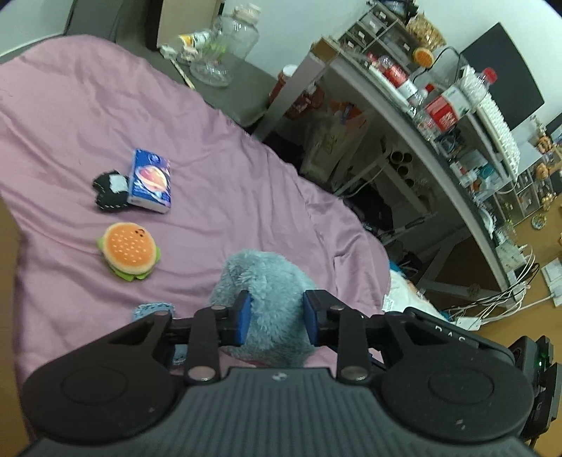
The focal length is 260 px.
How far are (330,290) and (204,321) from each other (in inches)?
11.95

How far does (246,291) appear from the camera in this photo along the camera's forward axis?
5.14 inches

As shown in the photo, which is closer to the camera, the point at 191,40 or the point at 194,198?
the point at 194,198

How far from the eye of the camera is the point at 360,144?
74.8 centimetres

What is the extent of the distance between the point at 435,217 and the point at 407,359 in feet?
3.612

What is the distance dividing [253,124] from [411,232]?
0.824m

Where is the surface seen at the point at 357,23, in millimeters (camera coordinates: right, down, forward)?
(208, -554, 496)

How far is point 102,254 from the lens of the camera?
0.684 ft

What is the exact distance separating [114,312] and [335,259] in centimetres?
32.0

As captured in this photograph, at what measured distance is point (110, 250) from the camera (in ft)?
0.642

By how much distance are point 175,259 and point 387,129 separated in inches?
29.71

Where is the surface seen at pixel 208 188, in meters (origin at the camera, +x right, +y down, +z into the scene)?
(-0.091, -0.060, 0.331)

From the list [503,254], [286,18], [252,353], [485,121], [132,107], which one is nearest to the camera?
[252,353]

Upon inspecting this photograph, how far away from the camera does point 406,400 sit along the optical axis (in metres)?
0.046

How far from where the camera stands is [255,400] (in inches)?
1.98

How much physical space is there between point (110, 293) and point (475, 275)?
1.045 m

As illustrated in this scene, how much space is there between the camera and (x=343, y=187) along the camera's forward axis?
2.660 feet

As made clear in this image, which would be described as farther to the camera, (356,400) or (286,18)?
(286,18)

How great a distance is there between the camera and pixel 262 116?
2.032 ft

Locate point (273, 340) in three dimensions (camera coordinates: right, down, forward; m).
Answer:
(-0.002, 0.054, 0.126)

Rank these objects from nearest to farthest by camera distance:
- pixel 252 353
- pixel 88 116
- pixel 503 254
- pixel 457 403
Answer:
pixel 457 403 < pixel 252 353 < pixel 88 116 < pixel 503 254

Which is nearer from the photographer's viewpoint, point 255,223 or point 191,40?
point 255,223

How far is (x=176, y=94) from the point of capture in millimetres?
383
